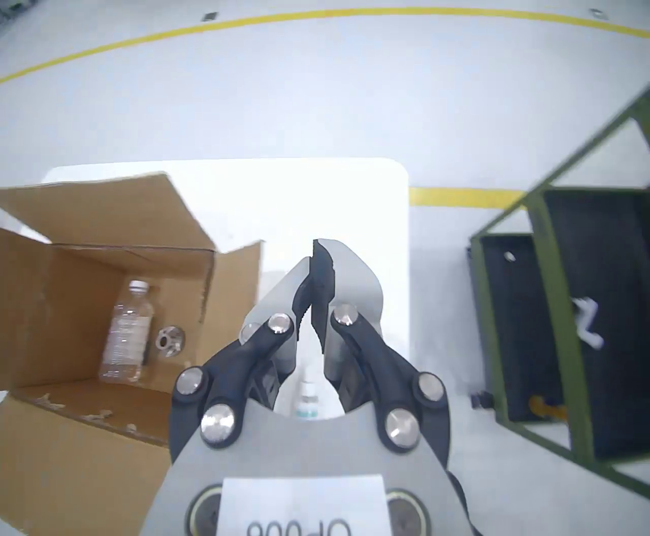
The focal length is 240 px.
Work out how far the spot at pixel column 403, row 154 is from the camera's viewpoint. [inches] about 49.1 in
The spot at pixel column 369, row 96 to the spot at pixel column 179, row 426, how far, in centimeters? about 169.0 cm
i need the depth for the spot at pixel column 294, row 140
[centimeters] about 134.3 cm
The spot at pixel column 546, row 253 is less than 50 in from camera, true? yes
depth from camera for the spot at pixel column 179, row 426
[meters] about 0.062 m
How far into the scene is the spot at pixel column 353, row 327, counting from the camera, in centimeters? about 8.2 cm
